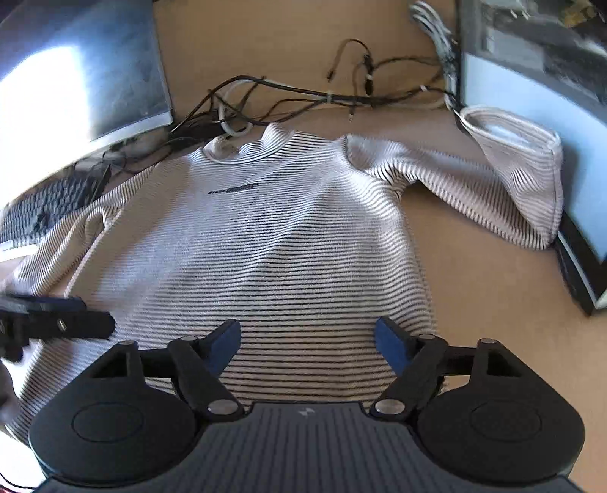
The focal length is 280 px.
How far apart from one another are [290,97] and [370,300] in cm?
38.4

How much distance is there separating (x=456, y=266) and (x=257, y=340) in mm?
153

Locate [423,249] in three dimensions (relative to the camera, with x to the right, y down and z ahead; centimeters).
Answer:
(8.8, -0.7, 21.0)

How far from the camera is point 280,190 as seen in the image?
261 millimetres

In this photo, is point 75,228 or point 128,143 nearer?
point 75,228

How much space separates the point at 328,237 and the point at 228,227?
87 mm

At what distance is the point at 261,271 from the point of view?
0.191 m

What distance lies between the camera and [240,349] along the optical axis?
154 millimetres

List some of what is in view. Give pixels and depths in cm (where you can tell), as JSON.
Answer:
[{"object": "monitor", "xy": [584, 159]}, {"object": "tan desk", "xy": [474, 303], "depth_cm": 17.2}]

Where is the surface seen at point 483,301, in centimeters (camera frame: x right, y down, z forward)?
(12.1, 3.0, 17.2)

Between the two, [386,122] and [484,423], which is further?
[386,122]

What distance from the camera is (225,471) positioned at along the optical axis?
0.124 feet

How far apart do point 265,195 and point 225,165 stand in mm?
90

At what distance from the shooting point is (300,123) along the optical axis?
401 millimetres

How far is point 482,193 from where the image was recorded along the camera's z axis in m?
0.209

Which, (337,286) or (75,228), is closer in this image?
(337,286)

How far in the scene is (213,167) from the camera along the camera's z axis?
30.9cm

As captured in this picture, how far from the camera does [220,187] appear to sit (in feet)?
0.928
